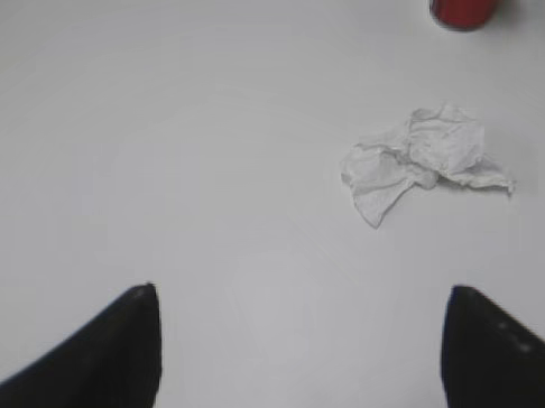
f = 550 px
Question: Find the depth of the surface at (88, 11). [millimeters]
Answer: 513 millimeters

Question: The surface at (89, 55) or the surface at (292, 241), which one's closer?
Answer: The surface at (292, 241)

Question: I'd like the distance from the camera to the surface at (453, 224). [millimeters]
Answer: 385 millimeters

Question: Camera-wise, the surface at (413, 277) or the surface at (449, 57), which is closer?
Answer: The surface at (413, 277)

Question: Estimate depth: the surface at (130, 114). [millimeters]
Answer: 459 millimeters

Question: need distance the surface at (449, 57) to the surface at (292, 241)
[millimeters]
Answer: 202 millimeters

